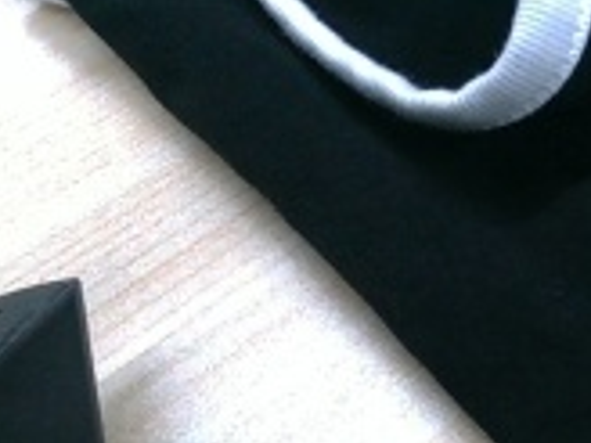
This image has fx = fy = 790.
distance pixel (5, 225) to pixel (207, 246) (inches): 1.2
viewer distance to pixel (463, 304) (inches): 3.6
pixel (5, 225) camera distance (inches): 5.0
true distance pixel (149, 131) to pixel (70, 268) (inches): 1.0
